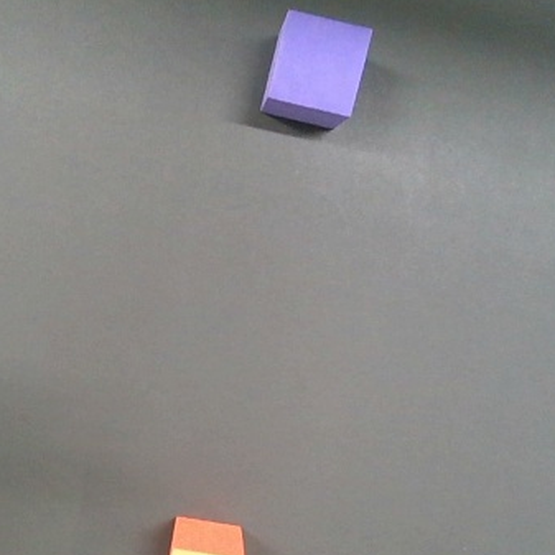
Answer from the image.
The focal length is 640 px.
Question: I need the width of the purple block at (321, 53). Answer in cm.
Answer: 6.2cm

